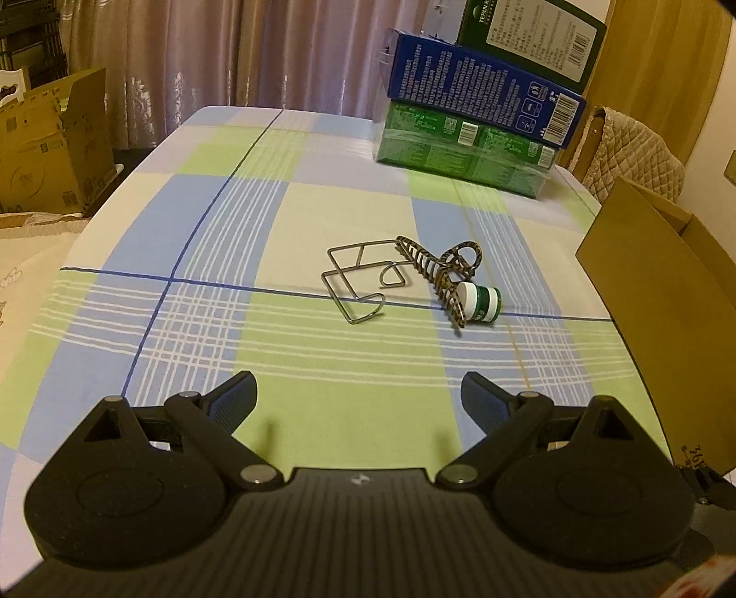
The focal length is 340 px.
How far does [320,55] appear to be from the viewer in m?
1.112

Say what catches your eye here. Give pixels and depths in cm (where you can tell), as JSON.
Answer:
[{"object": "tablecloth", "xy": [114, 230], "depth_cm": 27.7}, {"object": "brown hair clip", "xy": [441, 272], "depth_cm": 28.3}, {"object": "bent wire holder", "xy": [356, 276]}]

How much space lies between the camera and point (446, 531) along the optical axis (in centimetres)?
4.4

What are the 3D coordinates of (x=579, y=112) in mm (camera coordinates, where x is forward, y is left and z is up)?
(366, -313, 257)

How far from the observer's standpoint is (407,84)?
0.368m

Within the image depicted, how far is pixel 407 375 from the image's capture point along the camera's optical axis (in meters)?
0.233

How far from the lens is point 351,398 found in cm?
21.3

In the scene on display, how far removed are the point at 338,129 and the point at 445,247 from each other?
0.316 m

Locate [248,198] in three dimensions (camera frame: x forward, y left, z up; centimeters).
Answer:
(34.6, 12.0, 10.0)

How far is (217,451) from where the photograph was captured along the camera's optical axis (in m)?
0.066

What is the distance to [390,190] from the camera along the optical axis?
405 mm

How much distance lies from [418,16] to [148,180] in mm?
1287

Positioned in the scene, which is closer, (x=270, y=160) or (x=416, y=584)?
(x=416, y=584)

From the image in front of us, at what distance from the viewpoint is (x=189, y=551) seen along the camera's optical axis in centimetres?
3.7

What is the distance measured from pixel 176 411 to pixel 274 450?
11.1cm

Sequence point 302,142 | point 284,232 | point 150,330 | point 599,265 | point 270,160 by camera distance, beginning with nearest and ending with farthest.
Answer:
1. point 150,330
2. point 284,232
3. point 599,265
4. point 270,160
5. point 302,142

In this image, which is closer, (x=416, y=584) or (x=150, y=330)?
(x=416, y=584)

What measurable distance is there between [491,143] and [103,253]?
19.03 inches
